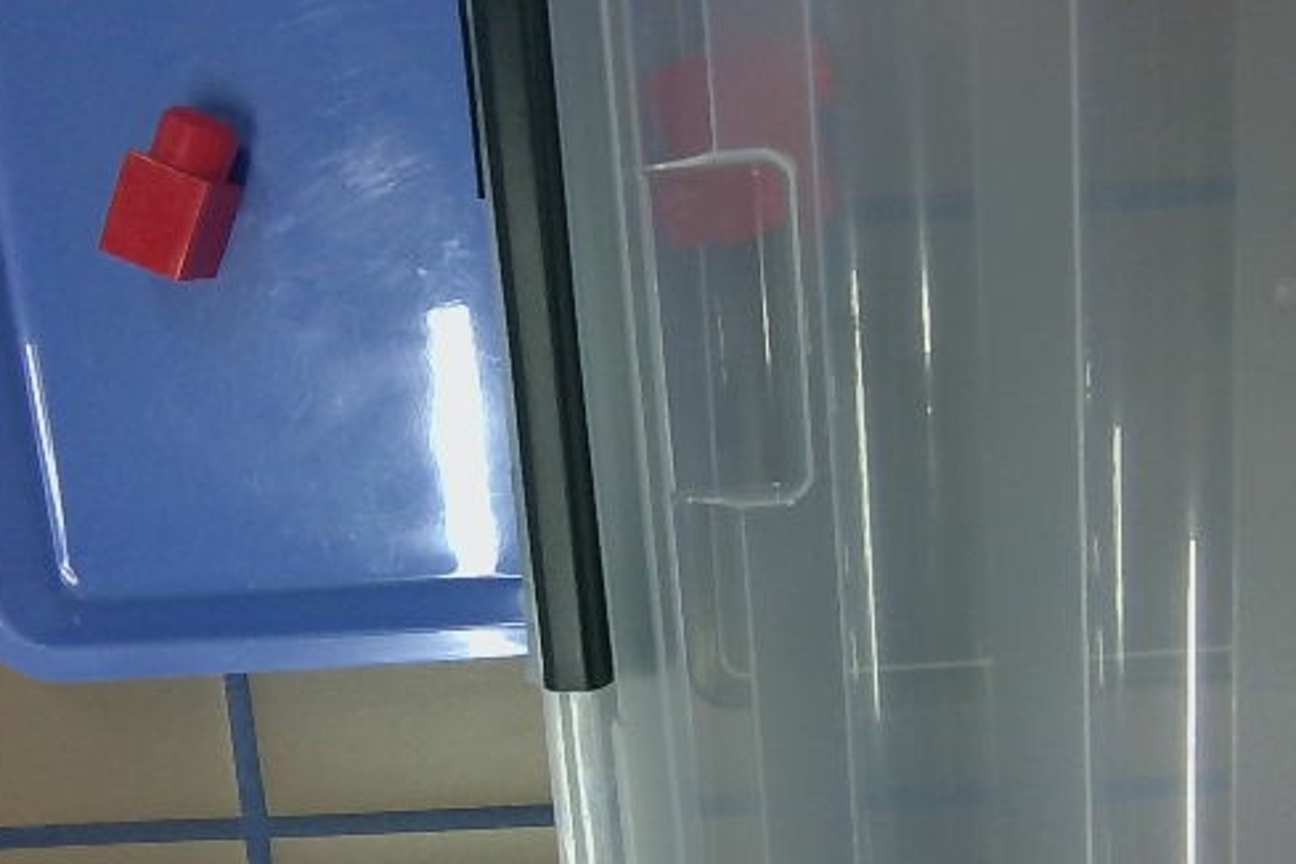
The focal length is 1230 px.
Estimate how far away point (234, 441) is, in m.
0.48
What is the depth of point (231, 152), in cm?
44.9
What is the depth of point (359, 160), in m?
0.46
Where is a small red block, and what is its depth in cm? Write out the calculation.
Pixel: (178, 202)
Endpoints: (153, 270), (205, 114)
Apparent size = sqrt((205 - 153)^2 + (270 - 114)^2) = 164 px
Physical size: about 5.9 cm
Distance = focal length * physical size / apparent size = 1230 * 5.9 / 164 = 44.2 cm
